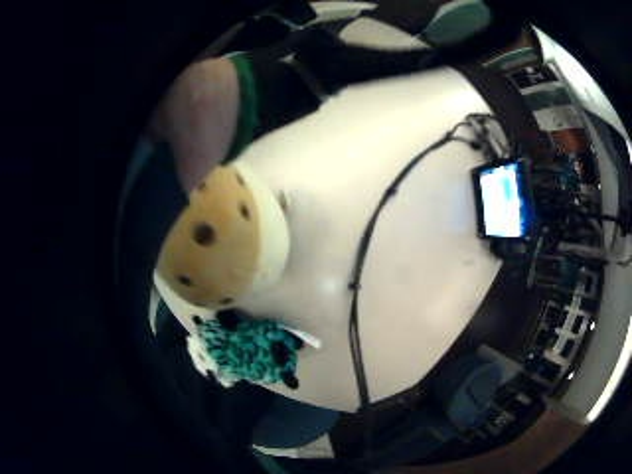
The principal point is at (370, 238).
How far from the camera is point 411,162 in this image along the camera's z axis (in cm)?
22.3

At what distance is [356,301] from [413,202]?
163 mm

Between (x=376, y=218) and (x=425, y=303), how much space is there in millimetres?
157

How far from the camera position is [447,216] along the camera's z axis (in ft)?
0.837

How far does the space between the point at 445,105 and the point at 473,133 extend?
3.66 inches

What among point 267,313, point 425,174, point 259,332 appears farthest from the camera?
point 425,174

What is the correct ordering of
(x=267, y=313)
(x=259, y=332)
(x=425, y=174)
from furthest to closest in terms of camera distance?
(x=425, y=174), (x=267, y=313), (x=259, y=332)

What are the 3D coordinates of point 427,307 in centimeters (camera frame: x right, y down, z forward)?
(9.3, 11.2, 24.0)

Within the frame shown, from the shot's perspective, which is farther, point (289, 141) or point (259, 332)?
point (289, 141)

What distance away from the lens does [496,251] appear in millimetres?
263

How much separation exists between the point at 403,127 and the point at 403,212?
151 millimetres

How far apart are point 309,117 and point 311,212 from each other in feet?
0.488

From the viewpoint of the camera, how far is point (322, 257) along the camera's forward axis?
0.637ft

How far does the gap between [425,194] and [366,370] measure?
30.3 centimetres

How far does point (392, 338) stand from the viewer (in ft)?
0.726

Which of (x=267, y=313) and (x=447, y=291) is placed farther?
(x=447, y=291)

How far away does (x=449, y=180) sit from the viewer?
0.258 metres

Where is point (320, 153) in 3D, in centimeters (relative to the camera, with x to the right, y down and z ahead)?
(-6.6, -11.4, 19.0)

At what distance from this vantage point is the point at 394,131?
223mm

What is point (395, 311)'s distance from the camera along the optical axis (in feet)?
0.735

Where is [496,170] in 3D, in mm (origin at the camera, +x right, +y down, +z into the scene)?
(209, -113, 198)

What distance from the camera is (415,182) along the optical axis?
0.238m
